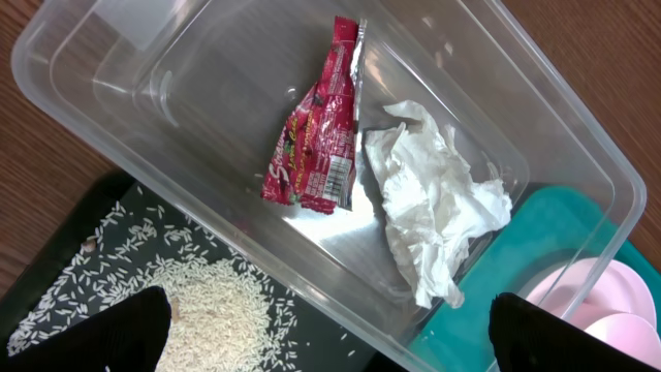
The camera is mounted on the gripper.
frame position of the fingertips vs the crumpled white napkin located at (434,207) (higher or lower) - Lower.
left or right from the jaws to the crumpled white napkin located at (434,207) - Right.
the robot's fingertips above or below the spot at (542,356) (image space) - Above.
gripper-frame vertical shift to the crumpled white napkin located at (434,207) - Down 56 millimeters.
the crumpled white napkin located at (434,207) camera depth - 260 millimeters.
